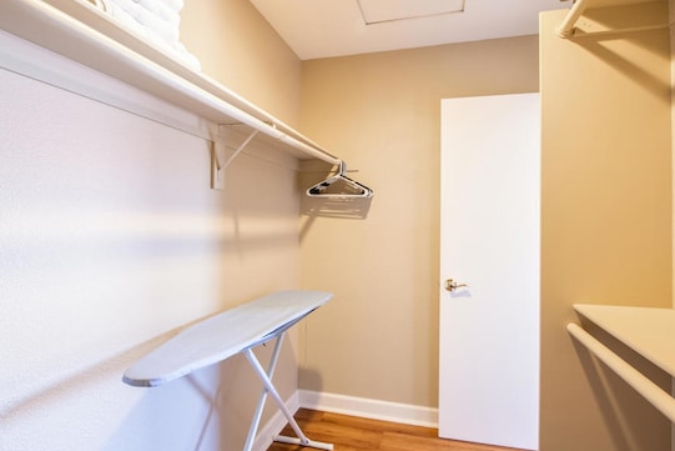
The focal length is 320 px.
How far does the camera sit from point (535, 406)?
197cm

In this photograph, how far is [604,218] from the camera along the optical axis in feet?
3.64

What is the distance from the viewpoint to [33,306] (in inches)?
32.5

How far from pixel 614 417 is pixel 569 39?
1.34 m

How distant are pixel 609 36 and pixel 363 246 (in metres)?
1.69

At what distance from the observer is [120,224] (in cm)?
105

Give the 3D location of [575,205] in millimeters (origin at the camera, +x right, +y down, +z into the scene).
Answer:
(854, -74, 1133)

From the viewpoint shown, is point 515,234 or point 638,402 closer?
point 638,402

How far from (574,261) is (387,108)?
1612mm

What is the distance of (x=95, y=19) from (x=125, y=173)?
0.47 metres

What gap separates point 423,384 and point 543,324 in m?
1.31

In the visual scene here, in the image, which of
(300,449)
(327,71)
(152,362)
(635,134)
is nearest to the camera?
(152,362)

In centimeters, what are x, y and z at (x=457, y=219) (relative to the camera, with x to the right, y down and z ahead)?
(78, -5, 208)

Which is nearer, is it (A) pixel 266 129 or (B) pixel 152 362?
(B) pixel 152 362

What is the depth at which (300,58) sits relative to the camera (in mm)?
2433

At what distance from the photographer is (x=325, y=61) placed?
7.97 ft

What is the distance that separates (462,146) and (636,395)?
1.47 metres

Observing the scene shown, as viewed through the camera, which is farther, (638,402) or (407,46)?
(407,46)

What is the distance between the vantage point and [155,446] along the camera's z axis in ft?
3.96

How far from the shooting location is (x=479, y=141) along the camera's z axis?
6.67ft

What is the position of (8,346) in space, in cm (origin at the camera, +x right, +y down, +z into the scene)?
(-79, 29, 78)

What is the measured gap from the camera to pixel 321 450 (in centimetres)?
197

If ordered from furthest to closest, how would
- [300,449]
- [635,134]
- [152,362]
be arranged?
[300,449], [635,134], [152,362]
